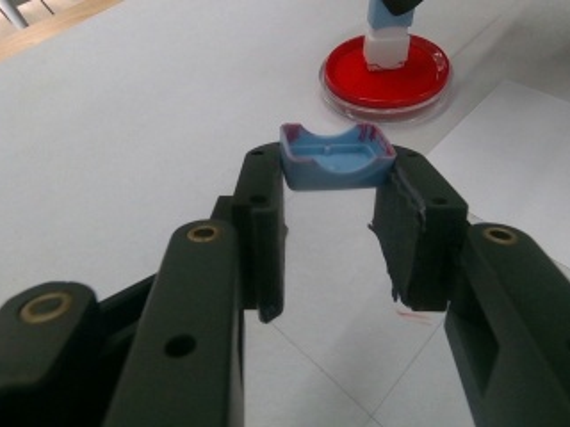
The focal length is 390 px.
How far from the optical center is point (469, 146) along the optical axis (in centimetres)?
20.4

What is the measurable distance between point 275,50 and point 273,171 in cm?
21.8

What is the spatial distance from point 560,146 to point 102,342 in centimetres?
22.6

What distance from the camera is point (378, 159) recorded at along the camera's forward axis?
0.103 m

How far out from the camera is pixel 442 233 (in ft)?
0.274

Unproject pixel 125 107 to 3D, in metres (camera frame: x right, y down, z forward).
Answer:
(-0.108, -0.072, 0.267)

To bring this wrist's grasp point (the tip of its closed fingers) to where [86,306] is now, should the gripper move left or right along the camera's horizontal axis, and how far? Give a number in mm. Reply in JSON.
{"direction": "left", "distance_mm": 41}

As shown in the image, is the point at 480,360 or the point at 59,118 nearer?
the point at 480,360

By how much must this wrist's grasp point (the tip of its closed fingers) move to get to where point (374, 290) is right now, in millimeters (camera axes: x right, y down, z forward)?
(28, 38, 55)

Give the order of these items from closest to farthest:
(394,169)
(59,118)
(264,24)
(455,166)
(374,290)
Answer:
(394,169) → (374,290) → (455,166) → (59,118) → (264,24)

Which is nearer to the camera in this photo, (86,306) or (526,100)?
(86,306)

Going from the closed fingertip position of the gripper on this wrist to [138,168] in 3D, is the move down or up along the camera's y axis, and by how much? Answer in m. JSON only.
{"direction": "up", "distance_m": 0.022}

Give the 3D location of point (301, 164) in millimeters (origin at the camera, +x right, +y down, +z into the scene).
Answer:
(5, -13, 104)

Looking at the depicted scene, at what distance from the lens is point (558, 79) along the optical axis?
227 millimetres

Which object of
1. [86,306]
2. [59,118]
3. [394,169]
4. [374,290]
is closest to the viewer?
[86,306]

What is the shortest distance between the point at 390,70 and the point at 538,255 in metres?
0.189

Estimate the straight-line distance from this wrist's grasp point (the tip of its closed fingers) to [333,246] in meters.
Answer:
0.075

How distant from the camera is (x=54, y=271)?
0.192 metres

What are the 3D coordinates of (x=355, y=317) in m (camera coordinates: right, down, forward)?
(0.029, 0.043, 0.157)

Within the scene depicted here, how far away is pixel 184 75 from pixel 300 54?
85mm

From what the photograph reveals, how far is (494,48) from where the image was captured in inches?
9.99

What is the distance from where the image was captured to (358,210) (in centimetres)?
18.9

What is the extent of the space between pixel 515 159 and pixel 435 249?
0.473ft

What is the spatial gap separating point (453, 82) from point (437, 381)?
183 millimetres

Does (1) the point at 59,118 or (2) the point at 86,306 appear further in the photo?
(1) the point at 59,118

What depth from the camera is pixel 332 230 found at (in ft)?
0.604

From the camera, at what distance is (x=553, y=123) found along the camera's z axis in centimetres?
20.6
